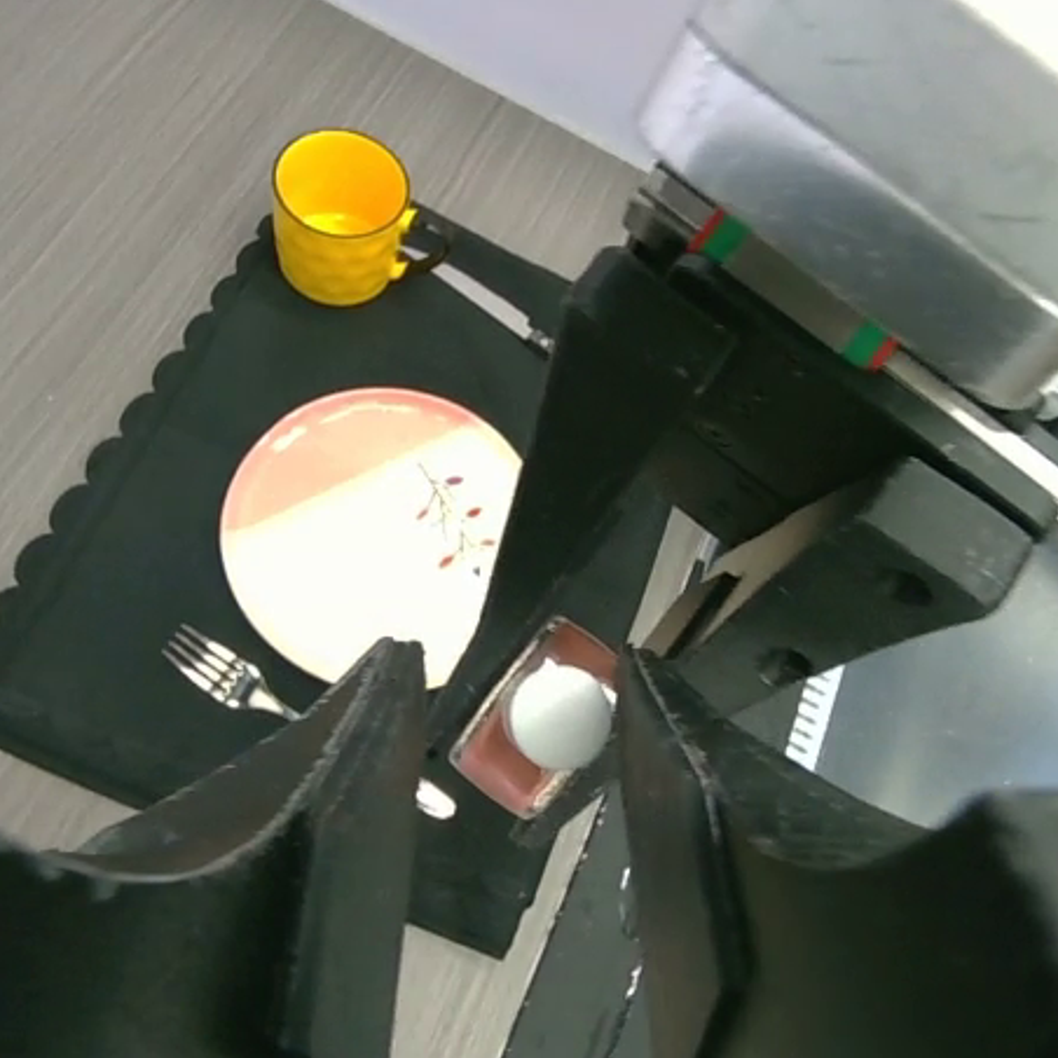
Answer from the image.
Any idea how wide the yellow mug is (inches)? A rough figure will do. 4 in
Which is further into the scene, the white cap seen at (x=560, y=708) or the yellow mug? the yellow mug
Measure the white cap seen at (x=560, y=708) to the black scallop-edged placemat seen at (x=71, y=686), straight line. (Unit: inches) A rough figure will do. 19 in
